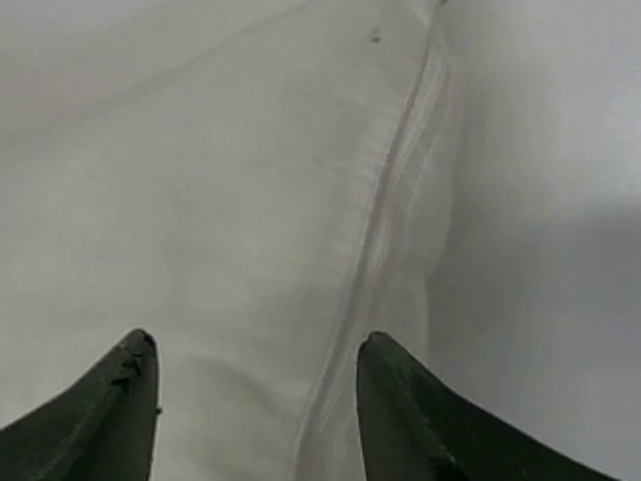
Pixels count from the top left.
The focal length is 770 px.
Depth to the spot at pixel (565, 129), please. -> 37.9 cm from the camera.
i need the depth for the spot at pixel (252, 211) -> It's about 26.6 cm away.
Depth of the spot at pixel (452, 433) from the viewer? -> Somewhere near 9.4 cm.
How far is the spot at pixel (480, 53) from me, looking through this camera? -> Estimated at 39.6 cm.
Depth estimate for the spot at pixel (620, 435), please. -> Estimated at 37.7 cm.
